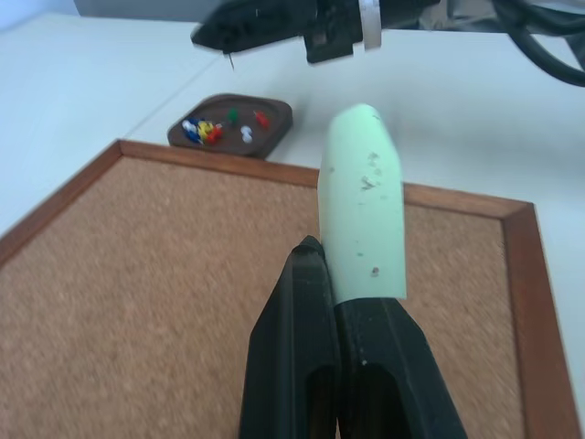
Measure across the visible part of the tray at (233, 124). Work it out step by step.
Real size ≈ 9.0 cm
Opposite edges: (184, 117), (287, 132)
Apparent size = √((287 - 184)² + (132 - 117)²) = 104 px
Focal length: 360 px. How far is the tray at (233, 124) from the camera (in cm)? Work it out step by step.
Depth = focal length × real size / apparent size = 360 × 9.0 / 104 = 31.2 cm
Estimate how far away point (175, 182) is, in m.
0.243
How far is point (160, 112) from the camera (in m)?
0.340
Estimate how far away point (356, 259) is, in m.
0.074
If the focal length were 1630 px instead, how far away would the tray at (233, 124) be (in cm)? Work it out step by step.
Depth = focal length × real size / apparent size = 1630 × 9.0 / 104 = 141.1 cm
